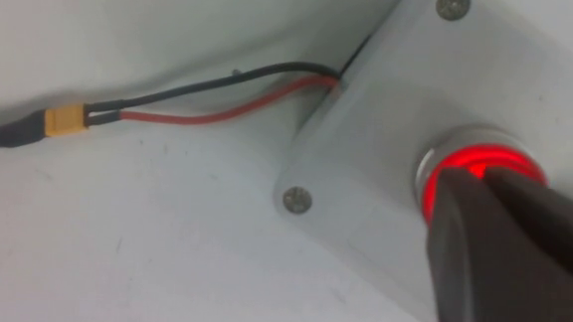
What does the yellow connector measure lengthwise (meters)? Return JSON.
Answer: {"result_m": 0.015}
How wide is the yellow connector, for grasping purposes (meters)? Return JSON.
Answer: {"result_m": 0.011}
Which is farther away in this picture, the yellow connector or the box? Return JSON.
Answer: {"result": "yellow connector"}
